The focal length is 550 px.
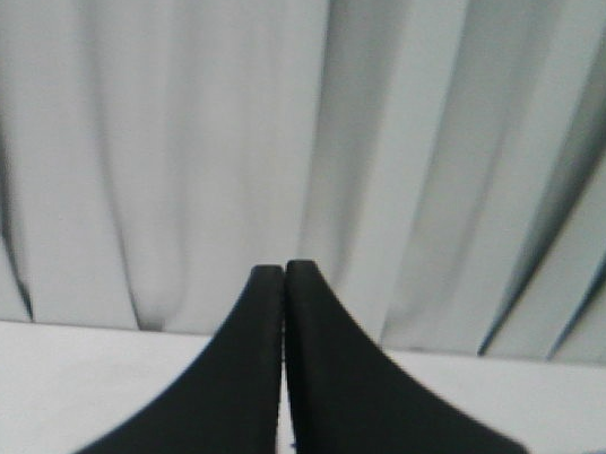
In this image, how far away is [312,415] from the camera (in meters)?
0.07

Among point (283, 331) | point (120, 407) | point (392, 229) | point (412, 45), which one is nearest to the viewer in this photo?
point (283, 331)

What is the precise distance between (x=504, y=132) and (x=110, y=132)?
1.109 ft

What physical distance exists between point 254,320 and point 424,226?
0.46 metres

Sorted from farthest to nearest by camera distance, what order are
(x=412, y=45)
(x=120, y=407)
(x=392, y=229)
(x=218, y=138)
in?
(x=120, y=407)
(x=392, y=229)
(x=218, y=138)
(x=412, y=45)

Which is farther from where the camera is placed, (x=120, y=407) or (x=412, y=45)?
(x=120, y=407)

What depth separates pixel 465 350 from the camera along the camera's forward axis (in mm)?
625

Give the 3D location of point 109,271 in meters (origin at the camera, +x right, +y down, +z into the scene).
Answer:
(-0.193, 0.044, 0.555)

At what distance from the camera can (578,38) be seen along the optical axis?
1.413ft

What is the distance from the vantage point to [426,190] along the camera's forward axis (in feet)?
1.71

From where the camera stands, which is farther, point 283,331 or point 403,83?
point 403,83

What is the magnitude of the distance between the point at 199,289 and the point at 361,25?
30.6 cm

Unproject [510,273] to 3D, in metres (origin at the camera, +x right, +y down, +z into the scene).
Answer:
(0.205, 0.046, 0.559)

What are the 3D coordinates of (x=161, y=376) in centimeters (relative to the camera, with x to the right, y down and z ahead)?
(-15.0, 15.8, 60.0)

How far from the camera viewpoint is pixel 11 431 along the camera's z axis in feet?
1.73

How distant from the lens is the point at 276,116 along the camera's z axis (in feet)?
1.49

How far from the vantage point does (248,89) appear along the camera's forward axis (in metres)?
0.44

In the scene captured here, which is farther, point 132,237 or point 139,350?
point 139,350

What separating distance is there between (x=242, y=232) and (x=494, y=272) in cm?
25.1

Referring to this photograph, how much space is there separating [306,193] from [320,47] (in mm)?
138

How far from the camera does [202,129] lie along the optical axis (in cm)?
46.4

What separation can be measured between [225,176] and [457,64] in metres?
0.22

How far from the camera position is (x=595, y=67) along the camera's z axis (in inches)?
18.06
